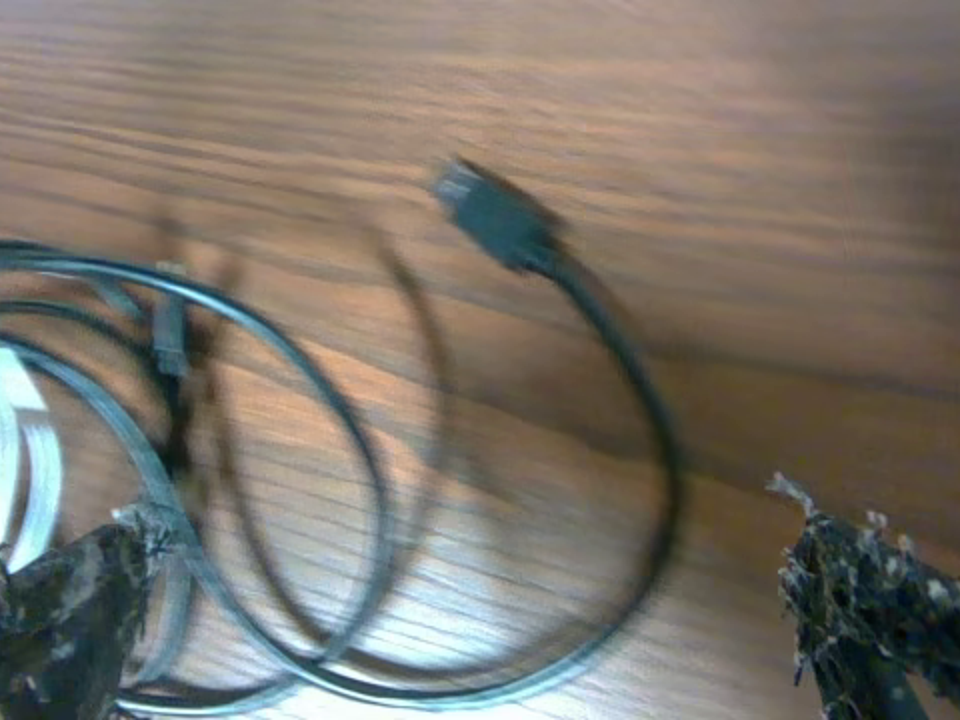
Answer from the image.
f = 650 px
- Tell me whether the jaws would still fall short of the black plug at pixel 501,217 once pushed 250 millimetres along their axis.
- no
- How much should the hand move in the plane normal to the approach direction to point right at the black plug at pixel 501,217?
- Move the gripper 1.2 centimetres right and 3.3 centimetres up.
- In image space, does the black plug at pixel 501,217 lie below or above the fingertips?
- In the frame, the black plug at pixel 501,217 is above the fingertips.
